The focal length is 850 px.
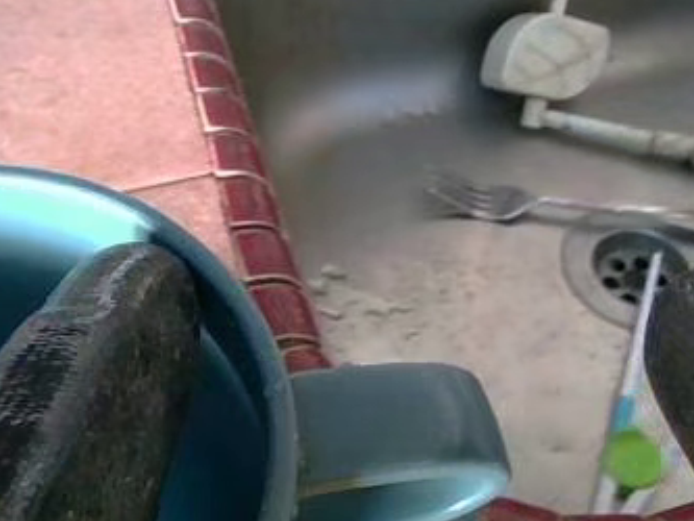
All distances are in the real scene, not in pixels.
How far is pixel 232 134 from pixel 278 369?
17.6cm

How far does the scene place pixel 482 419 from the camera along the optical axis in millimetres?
118

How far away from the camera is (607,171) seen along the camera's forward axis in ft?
1.539

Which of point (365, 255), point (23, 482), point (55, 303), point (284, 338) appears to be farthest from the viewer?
point (365, 255)

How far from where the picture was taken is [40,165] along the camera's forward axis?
0.250m

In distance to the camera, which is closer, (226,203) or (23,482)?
(23,482)

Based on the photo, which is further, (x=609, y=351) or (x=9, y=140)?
(x=609, y=351)

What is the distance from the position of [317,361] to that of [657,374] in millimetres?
122

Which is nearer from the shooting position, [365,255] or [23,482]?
[23,482]

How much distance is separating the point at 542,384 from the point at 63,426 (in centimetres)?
34.8

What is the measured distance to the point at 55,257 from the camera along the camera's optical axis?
0.120 metres

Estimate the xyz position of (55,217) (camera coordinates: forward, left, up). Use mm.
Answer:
(116, 40, 6)

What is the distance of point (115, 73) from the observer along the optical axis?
275 millimetres

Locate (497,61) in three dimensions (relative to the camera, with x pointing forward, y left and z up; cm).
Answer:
(46.6, -8.5, 11.3)

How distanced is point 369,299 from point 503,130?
0.142 metres

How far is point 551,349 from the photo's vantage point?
0.404 meters

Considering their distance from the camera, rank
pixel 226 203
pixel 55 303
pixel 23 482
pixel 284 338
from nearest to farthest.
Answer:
1. pixel 23 482
2. pixel 55 303
3. pixel 284 338
4. pixel 226 203

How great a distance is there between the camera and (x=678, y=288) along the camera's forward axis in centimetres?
9.8

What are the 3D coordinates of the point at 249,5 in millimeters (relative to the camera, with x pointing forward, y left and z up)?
(400, 47, 123)

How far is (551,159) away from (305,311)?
288 millimetres

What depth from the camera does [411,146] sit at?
0.470m

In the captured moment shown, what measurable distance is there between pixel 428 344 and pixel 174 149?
188 millimetres

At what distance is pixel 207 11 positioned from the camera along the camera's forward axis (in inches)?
12.01
